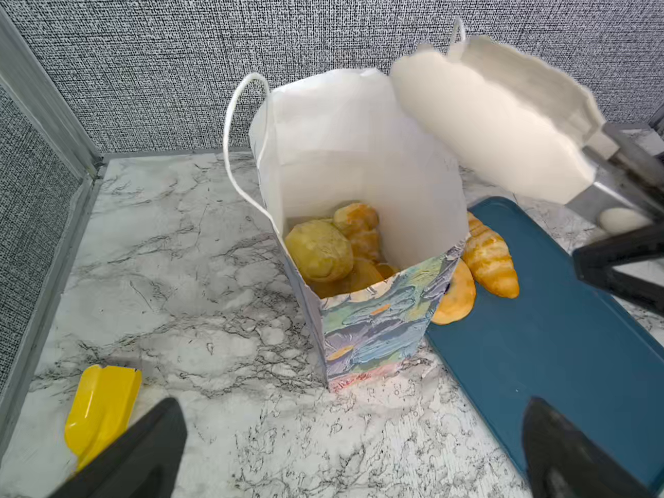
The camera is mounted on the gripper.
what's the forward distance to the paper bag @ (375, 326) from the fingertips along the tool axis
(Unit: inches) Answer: 6.2 in
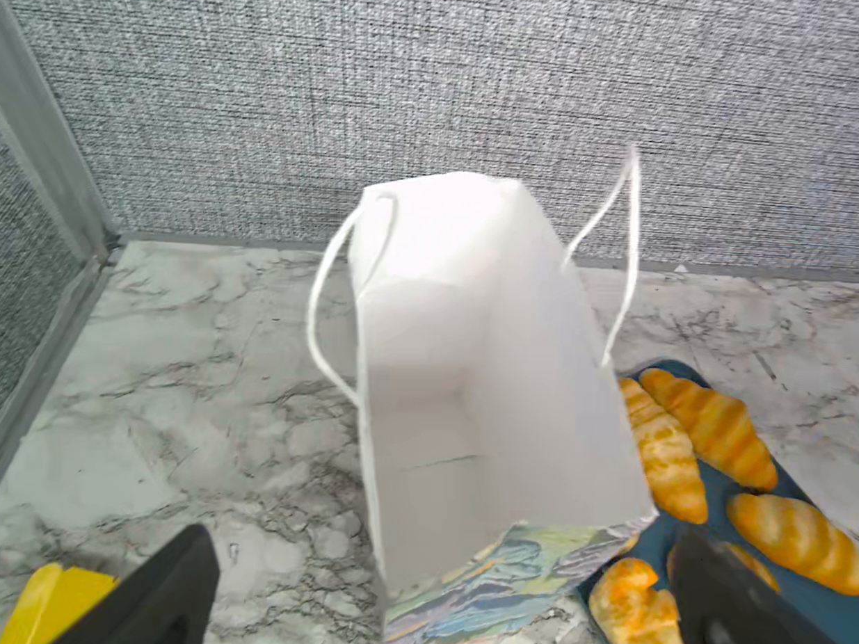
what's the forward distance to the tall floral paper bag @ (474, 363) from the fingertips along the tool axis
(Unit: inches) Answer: 12.3 in
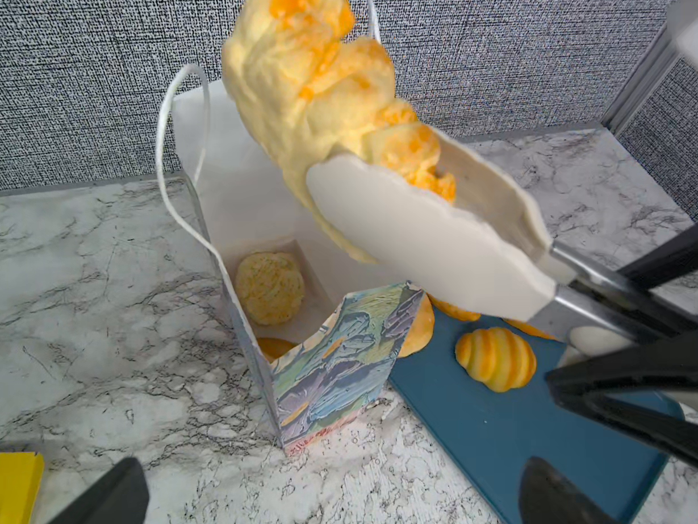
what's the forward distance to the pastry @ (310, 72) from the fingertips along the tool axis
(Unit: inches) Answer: 3.2 in
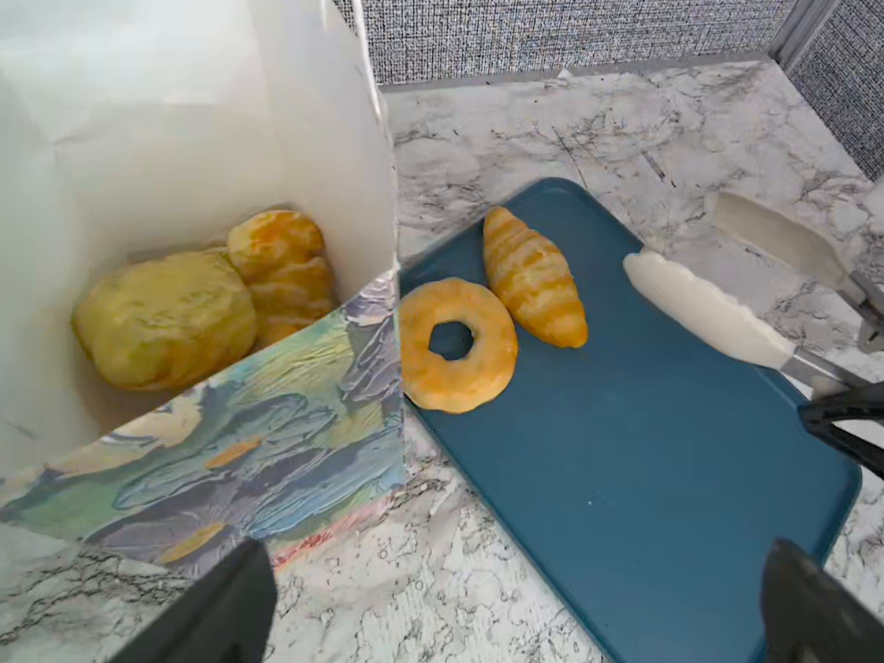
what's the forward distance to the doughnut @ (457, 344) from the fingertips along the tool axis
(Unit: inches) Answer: 11.8 in
